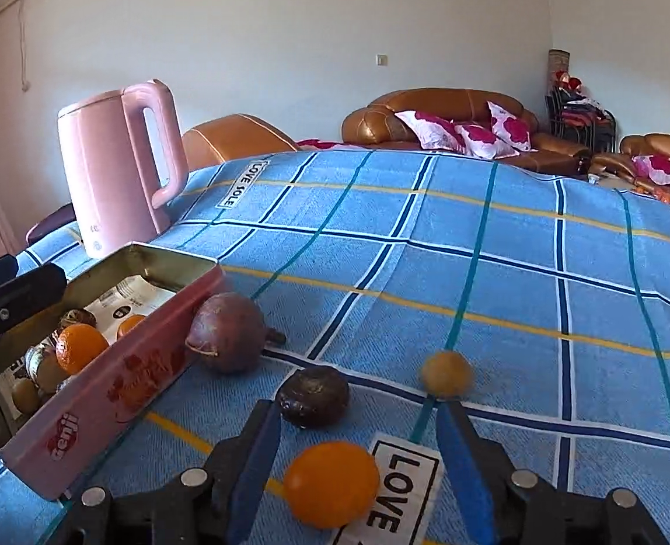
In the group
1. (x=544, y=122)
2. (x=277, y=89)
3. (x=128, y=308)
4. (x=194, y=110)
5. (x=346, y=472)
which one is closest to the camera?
(x=346, y=472)

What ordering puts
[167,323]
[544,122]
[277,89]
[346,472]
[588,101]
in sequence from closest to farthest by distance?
[346,472] → [167,323] → [277,89] → [588,101] → [544,122]

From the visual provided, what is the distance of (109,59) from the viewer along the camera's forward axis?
1602 millimetres

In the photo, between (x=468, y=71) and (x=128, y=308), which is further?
(x=468, y=71)

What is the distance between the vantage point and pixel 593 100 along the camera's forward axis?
9.002ft

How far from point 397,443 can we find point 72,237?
0.56 m

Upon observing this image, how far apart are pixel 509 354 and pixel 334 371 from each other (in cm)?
11.1

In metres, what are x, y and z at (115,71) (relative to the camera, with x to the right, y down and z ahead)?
(-1.366, -1.288, 1.660)

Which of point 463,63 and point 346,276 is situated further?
point 463,63

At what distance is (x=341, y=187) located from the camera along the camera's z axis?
0.41 m

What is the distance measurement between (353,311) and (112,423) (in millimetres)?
177

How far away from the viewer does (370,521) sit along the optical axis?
123mm

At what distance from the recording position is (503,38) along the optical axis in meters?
2.80

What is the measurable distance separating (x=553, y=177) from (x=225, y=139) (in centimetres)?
112.8

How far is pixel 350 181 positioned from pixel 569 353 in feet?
0.98

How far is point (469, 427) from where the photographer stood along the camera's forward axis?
0.09 m

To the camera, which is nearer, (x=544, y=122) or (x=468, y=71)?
(x=468, y=71)

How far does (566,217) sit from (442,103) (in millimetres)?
2652

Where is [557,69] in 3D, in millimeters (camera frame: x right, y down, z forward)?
(2524, -2505, 3129)

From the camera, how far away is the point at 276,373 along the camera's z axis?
208 millimetres

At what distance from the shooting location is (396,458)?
0.15m

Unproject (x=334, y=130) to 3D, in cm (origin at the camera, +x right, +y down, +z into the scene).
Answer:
(-1.7, -106.0, 252.9)

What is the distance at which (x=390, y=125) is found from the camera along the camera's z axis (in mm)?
2272
